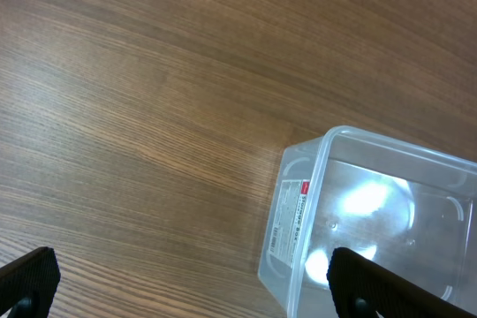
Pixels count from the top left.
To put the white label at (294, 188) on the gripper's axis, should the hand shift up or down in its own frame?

Go down.

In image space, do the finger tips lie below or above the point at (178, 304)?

In the image, the finger tips are above the point at (178, 304).

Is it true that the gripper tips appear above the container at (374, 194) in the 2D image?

No.

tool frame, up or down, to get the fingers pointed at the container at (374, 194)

You'd move down.

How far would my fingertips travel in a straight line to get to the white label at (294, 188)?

20.4 centimetres from the fingertips.

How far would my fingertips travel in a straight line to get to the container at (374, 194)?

35.3 centimetres from the fingertips.

